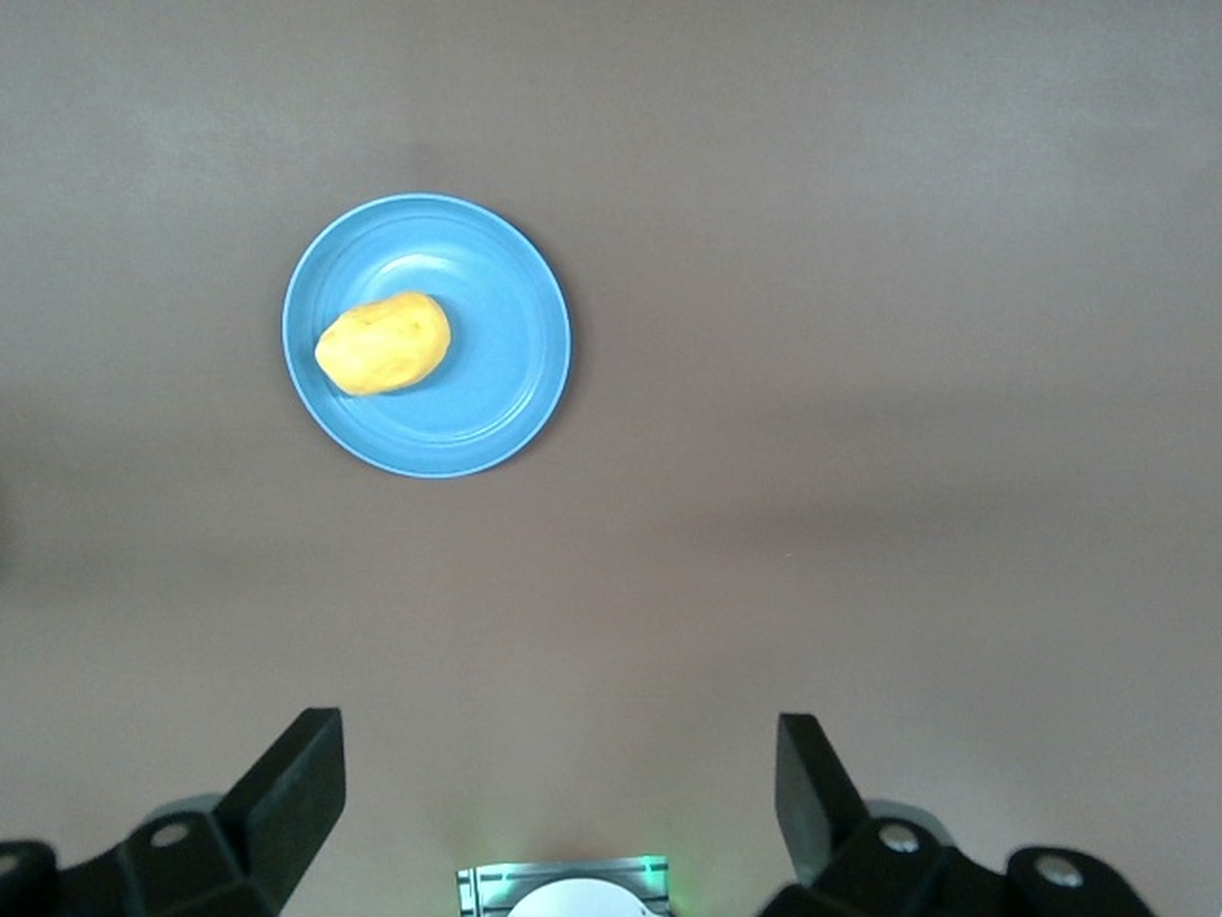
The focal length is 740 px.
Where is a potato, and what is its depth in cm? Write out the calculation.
Location: (382, 344)
Opposite edges: (320, 366), (449, 325)
Size in the image = √((449 − 320)² + (366 − 325)²) = 135 px
Real size ≈ 9.1 cm
Depth = focal length × real size / size in the image = 740 × 9.1 / 135 = 49.9 cm
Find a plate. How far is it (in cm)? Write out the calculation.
Location: (503, 383)
Opposite edges: (281, 336), (571, 336)
Size in the image = 571 − 281 = 290 px
Real size ≈ 20.1 cm
Depth = focal length × real size / size in the image = 740 × 20.1 / 290 = 51.3 cm
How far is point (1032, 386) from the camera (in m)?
0.57
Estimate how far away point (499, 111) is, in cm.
49.8
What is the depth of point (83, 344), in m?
0.53
